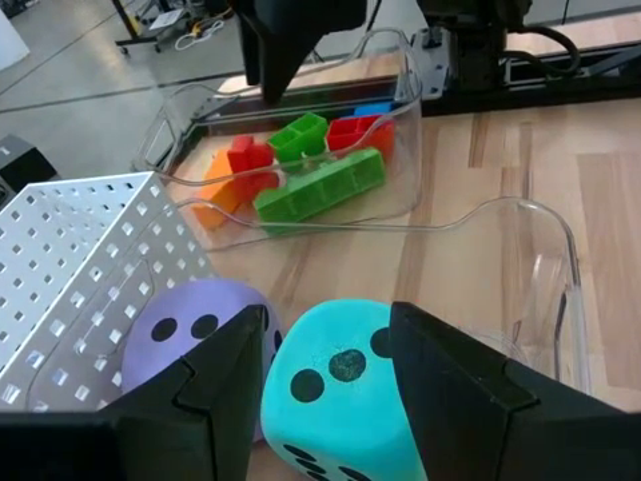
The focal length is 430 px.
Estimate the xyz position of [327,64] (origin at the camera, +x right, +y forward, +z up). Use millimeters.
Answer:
(9, 620, 251)

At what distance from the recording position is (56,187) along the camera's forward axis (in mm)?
351

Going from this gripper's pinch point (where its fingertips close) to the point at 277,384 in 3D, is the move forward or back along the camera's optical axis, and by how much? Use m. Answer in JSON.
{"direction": "forward", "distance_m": 0.100}

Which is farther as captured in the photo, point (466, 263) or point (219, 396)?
point (466, 263)

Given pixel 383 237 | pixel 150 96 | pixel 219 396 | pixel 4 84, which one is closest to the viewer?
pixel 219 396

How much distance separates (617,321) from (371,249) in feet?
0.570

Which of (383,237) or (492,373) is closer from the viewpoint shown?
(492,373)

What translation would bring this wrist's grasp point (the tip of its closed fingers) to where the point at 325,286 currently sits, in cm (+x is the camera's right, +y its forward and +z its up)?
(0.1, 24.5, -1.8)

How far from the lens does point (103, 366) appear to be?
0.264 metres

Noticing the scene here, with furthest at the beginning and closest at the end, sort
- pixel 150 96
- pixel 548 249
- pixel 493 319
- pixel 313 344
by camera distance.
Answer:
pixel 150 96 → pixel 548 249 → pixel 493 319 → pixel 313 344

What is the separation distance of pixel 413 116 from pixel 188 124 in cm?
31.4

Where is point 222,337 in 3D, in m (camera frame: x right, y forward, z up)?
(-0.019, 0.083, -0.019)

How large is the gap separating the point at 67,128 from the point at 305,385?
3.823 meters

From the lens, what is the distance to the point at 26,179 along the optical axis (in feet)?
8.988

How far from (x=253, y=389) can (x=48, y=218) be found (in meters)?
0.371

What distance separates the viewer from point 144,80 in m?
3.594

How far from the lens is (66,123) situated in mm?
3386

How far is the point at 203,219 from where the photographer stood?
444 mm

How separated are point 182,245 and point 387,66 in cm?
37.0

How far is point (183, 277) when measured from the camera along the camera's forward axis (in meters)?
0.344

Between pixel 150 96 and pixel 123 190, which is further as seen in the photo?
pixel 150 96

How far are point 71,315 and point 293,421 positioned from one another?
0.484ft

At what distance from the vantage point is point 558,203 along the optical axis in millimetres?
353

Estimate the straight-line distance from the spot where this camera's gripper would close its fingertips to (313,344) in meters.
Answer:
0.116

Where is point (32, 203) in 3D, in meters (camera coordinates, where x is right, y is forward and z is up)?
(-0.250, 0.357, 0.032)

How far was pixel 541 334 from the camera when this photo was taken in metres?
0.282

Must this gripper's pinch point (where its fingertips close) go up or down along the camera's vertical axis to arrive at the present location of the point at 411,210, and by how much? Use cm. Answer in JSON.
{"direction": "up", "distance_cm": 4.7}
